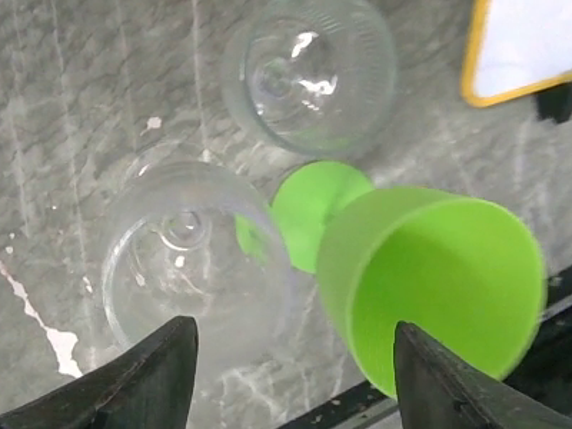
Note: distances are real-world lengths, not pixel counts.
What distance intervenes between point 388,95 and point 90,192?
0.183m

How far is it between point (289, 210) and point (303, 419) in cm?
16.4

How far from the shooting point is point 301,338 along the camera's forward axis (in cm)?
37.8

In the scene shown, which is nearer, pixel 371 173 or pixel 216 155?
pixel 216 155

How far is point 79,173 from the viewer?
0.327 meters

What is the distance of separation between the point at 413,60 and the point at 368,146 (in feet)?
0.198

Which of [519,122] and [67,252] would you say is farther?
[519,122]

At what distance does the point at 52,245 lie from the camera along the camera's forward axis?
0.330 metres

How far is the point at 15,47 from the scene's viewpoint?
0.308m

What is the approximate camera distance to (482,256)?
23.6cm

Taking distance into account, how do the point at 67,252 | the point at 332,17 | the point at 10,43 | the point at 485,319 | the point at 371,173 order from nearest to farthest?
1. the point at 485,319
2. the point at 332,17
3. the point at 10,43
4. the point at 67,252
5. the point at 371,173

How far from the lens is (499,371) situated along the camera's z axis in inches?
8.67

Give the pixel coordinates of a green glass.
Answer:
(429, 279)

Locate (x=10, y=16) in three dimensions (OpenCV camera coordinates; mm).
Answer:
(-144, -104, 305)

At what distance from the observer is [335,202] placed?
36.3 centimetres

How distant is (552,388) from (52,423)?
0.439 meters

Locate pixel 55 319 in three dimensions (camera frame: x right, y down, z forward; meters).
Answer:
(-0.140, 0.064, 0.338)

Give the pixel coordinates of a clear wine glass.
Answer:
(189,272)

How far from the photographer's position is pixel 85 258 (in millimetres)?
336
